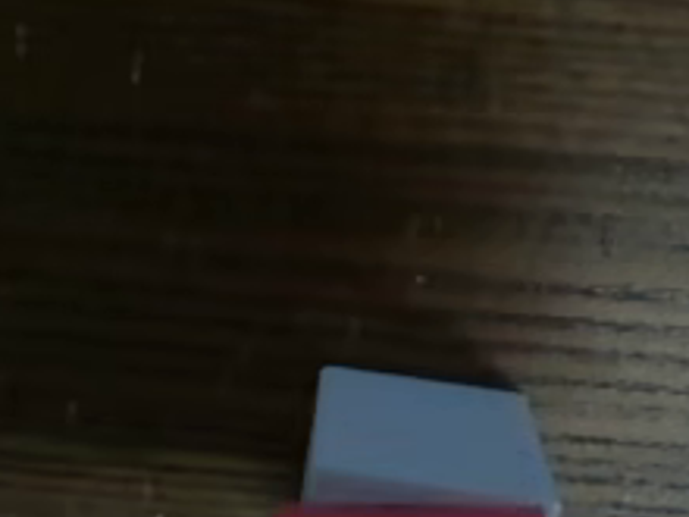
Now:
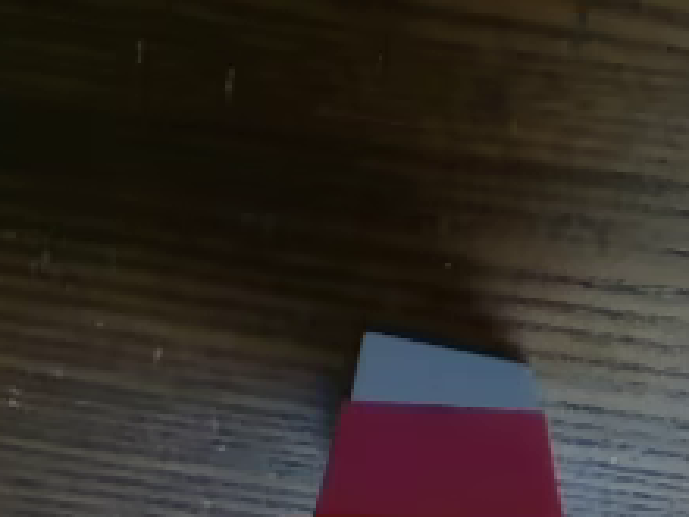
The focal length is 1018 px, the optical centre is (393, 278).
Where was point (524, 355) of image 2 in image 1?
[516, 383]
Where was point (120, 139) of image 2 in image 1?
[4, 148]
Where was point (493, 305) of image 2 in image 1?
[475, 326]
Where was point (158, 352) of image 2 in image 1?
[70, 408]
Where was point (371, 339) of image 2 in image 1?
[330, 375]
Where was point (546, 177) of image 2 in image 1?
[534, 166]
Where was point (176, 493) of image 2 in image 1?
out of view
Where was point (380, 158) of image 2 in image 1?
[330, 154]
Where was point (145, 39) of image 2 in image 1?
[27, 20]
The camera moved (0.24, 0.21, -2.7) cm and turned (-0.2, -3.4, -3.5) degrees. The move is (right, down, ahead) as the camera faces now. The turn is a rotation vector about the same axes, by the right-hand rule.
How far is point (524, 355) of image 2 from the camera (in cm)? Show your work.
Same point in image 1: (516, 383)
Lens distortion: small
Without the rotation = (516, 383) rotated by (0.2, 3.4, 3.5) degrees = (571, 390)
Shift in x = 571 − 524 = 47 px
Pixels from centre = 571 − 393 = 178 px
Depth = (focal length × move right − pixels from centre × move ahead) ÷ shift = (1018 × 0.24 − 178 × (-2.7)) ÷ 47 = (244.32 − (-480.6)) ÷ 47 = 724.92 ÷ 47 = 15.4 cm
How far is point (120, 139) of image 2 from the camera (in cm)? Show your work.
Same point in image 1: (4, 148)
Lens distortion: small
Without the rotation = (4, 148) rotated by (0.2, 3.4, 3.5) degrees = (80, 126)
Shift in x = 80 − 120 = -40 px
Pixels from centre = 80 − 393 = -313 px
Depth = (focal length × move right − pixels from centre × move ahead) ÷ shift = (1018 × 0.24 − (-313) × (-2.7)) ÷ (-40) = (244.32 − 845.1) ÷ (-40) = -600.78 ÷ (-40) = 15.0 cm
